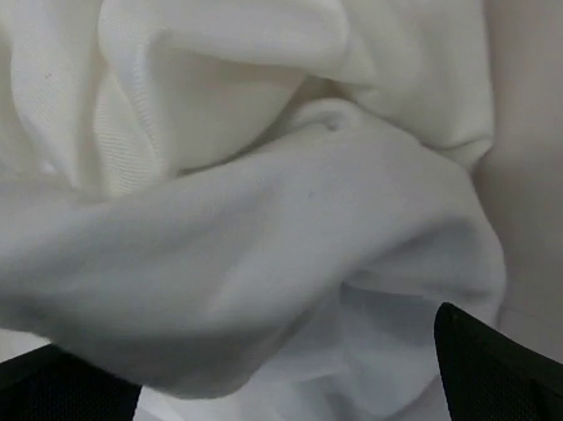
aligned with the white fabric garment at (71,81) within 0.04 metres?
no

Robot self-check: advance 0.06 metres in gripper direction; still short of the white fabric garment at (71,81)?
no

